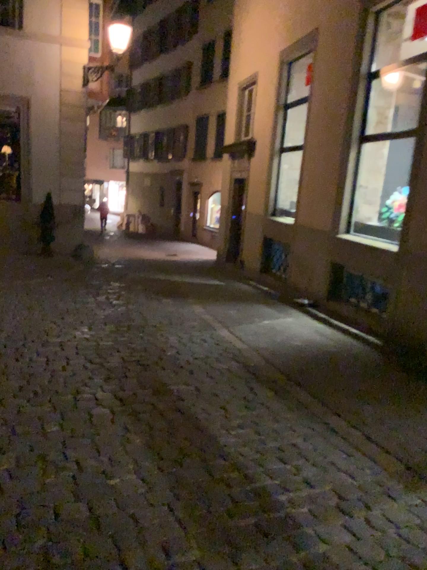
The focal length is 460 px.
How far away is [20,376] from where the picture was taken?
3506 millimetres

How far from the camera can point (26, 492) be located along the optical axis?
2.13 meters

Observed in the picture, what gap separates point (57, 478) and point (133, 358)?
1999 millimetres

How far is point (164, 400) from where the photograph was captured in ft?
11.1

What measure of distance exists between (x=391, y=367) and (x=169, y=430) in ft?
8.29

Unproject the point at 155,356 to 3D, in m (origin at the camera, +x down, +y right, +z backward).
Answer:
(0.73, -0.54, -4.38)

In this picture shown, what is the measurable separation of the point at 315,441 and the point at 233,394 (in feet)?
2.78

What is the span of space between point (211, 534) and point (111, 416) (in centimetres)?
124

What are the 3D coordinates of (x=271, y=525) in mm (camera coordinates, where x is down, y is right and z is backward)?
(1112, 265, -2096)

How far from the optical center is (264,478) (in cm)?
247

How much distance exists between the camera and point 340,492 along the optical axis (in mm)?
2424

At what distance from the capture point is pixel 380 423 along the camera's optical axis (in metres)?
3.31

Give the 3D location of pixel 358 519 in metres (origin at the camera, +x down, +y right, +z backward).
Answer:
(1.15, 0.70, -2.22)

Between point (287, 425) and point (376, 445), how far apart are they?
58 centimetres

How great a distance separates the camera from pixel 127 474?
7.79 feet

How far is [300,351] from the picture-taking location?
487 cm

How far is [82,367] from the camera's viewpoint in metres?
3.86
